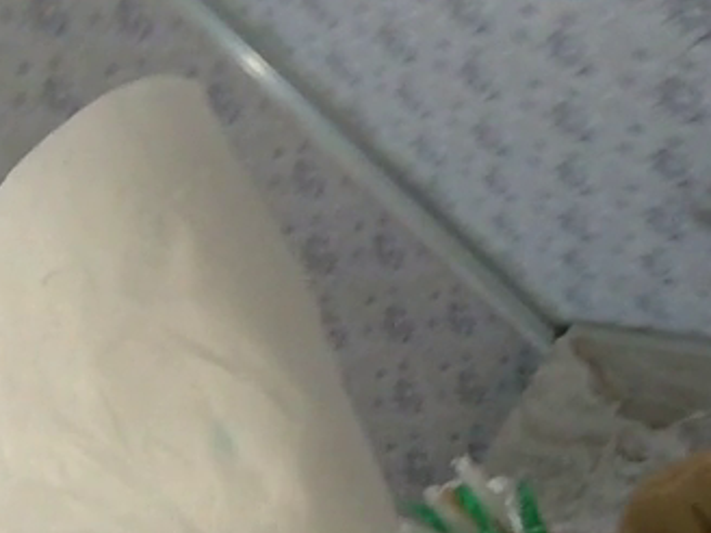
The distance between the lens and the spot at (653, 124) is 64.2 centimeters.
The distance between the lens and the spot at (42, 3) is 83.3 centimeters.
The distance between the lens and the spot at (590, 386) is 94.7 centimeters.
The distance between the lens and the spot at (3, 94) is 82.0 centimeters.
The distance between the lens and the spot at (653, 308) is 90.0 centimeters.
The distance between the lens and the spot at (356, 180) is 98.7 centimeters.
